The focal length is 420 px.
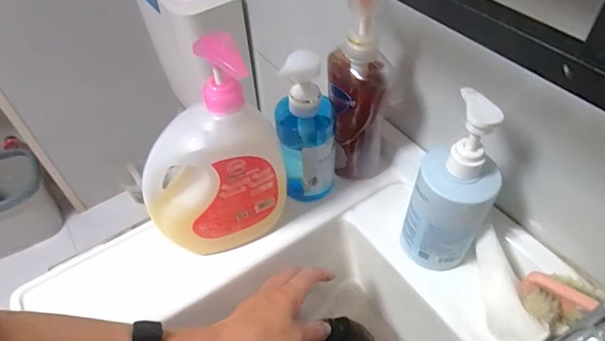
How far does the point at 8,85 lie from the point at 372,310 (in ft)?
4.08

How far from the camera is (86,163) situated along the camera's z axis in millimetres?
1476

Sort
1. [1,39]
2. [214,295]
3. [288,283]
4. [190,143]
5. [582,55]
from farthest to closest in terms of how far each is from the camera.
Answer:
[1,39] → [214,295] → [288,283] → [190,143] → [582,55]

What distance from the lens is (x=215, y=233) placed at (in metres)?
0.46

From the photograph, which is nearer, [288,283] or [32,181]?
[288,283]

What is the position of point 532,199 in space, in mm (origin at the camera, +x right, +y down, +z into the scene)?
(239, 30, 435)

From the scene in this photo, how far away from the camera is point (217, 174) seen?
15.59 inches

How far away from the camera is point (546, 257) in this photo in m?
0.44

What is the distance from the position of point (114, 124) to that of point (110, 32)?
36.9cm

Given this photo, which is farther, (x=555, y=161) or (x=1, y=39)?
(x=1, y=39)

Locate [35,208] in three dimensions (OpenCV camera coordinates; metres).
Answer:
(-0.844, 0.119, 1.323)

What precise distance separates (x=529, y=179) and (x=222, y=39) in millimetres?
330

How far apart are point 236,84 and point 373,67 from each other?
0.511 feet

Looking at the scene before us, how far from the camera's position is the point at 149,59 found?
127.1cm

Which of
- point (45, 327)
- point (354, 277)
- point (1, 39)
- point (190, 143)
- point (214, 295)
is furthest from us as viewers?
point (1, 39)

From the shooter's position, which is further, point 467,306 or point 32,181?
point 32,181

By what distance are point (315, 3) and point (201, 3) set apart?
0.702 feet

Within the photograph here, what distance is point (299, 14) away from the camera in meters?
0.82

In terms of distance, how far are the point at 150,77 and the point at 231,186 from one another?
1.04 m

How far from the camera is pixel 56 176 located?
1469 mm

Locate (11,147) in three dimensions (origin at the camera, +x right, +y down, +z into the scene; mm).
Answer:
(-957, -74, 1377)

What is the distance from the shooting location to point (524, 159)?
419 millimetres

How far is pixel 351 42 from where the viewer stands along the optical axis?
430mm
